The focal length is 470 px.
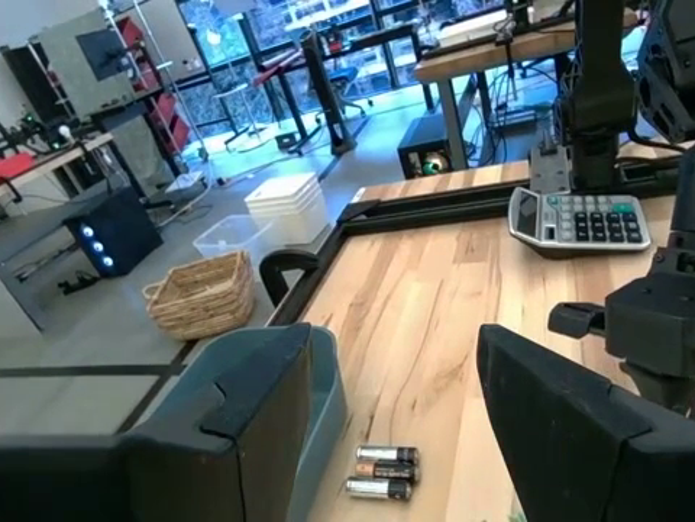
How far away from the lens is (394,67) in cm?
465.1

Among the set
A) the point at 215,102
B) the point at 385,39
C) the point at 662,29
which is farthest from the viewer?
the point at 215,102

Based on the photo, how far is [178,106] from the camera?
497.6 centimetres

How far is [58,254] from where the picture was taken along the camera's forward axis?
343.5cm

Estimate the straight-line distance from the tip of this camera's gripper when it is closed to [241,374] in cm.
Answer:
4.3

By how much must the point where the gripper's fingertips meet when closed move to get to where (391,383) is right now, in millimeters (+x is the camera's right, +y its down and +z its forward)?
(30, 97, 339)

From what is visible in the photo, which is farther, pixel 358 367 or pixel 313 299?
pixel 313 299

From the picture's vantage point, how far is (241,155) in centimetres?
513.2

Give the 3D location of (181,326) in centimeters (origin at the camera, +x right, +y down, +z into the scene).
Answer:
(-81.5, 32.5, 232.1)

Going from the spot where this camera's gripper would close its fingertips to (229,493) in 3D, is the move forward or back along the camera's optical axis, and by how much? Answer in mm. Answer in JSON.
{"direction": "back", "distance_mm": 54}

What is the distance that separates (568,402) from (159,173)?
503.5 cm

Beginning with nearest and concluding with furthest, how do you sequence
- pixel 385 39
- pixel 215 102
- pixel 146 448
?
pixel 146 448
pixel 385 39
pixel 215 102

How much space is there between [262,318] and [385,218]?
162.5 centimetres

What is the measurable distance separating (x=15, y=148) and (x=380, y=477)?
162.35 inches

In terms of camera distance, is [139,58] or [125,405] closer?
[125,405]

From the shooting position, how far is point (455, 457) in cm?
35.7

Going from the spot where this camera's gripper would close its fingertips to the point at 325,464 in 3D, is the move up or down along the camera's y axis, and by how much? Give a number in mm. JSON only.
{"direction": "down", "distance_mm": 147}

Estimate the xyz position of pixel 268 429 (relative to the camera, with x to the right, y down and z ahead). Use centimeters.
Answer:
(-1.1, 2.5, 6.8)

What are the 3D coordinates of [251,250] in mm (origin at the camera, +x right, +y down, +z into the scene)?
(-533, -59, 2618)

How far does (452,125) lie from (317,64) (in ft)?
7.821

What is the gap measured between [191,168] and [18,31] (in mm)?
1811

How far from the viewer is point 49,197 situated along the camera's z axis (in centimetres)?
367.9

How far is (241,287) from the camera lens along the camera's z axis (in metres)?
2.228

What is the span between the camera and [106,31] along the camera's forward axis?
3836mm

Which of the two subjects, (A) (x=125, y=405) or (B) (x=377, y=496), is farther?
(A) (x=125, y=405)

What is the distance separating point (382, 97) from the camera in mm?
4865

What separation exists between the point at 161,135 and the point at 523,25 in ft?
12.643
